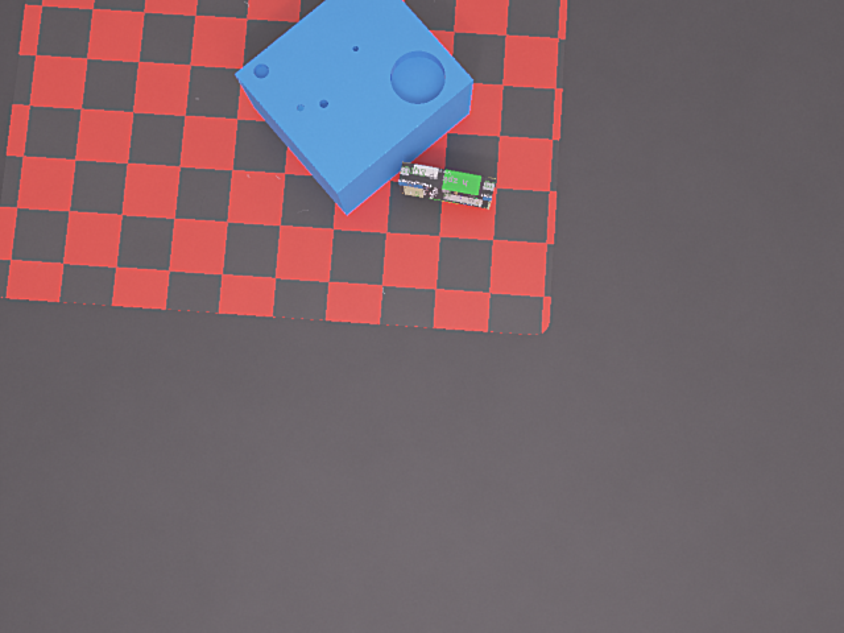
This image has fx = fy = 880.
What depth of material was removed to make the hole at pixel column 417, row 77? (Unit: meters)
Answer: 0.011
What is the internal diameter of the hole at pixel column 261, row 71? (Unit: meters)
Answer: 0.012
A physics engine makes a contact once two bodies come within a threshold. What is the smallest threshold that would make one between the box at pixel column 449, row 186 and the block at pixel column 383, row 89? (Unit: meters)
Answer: 0.005
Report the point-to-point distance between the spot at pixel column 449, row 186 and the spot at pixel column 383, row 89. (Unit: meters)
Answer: 0.089
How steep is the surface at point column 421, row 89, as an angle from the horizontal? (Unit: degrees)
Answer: 0
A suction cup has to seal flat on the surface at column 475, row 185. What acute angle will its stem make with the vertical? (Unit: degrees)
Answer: 0
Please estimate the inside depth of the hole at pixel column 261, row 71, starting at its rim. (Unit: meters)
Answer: 0.006
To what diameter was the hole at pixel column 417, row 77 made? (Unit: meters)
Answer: 0.041
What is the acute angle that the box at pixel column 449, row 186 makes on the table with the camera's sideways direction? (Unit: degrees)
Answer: 11
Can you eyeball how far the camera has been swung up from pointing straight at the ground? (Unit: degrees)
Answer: 6
